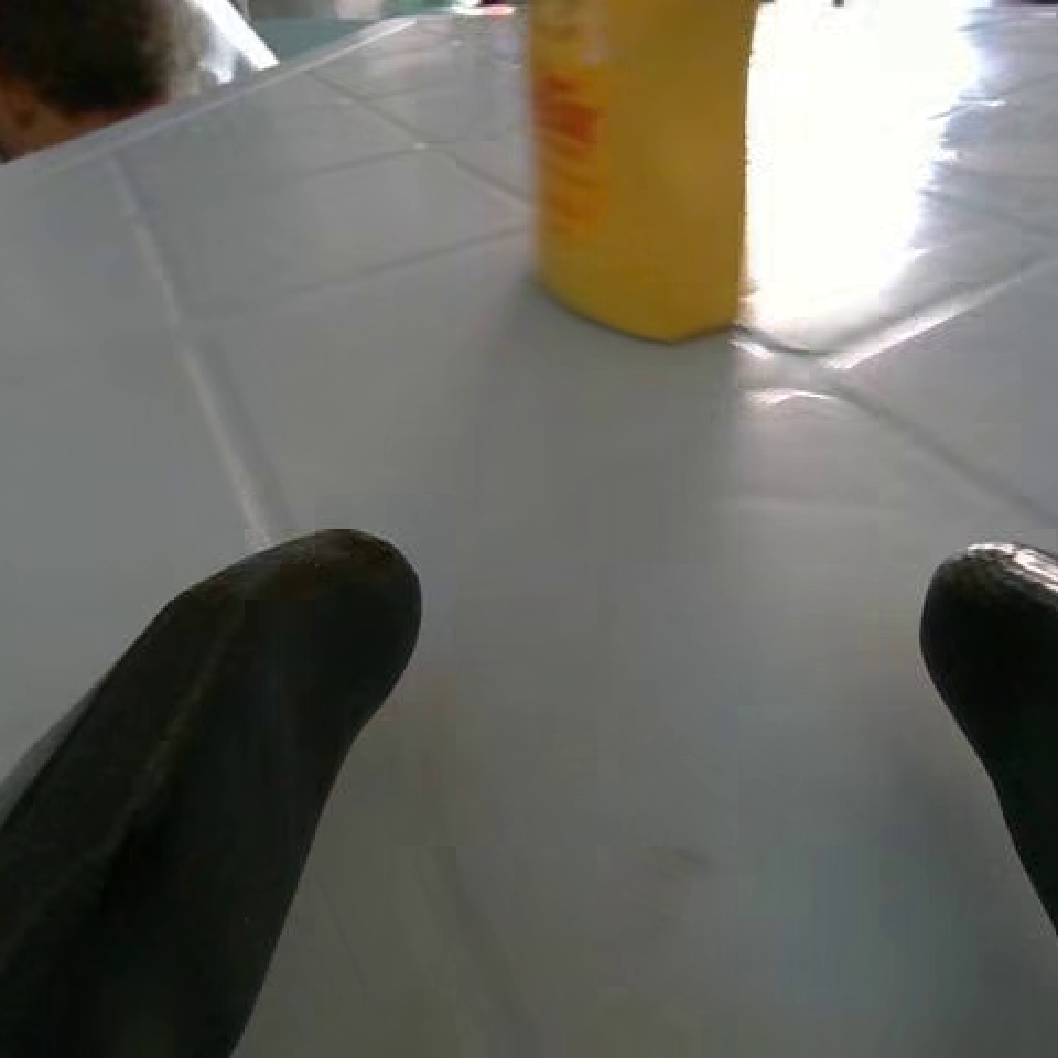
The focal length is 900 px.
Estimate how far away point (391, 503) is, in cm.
15.9
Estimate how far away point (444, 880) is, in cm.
10.1
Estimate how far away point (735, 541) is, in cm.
14.9
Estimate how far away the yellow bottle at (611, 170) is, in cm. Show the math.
Physical size ≈ 4.5 cm
Edges: (536, 170), (746, 170)
Size in the image = 746 − 536 = 210 px
Depth = focal length × physical size ÷ size in the image = 900 × 4.5 ÷ 210 = 19.3 cm
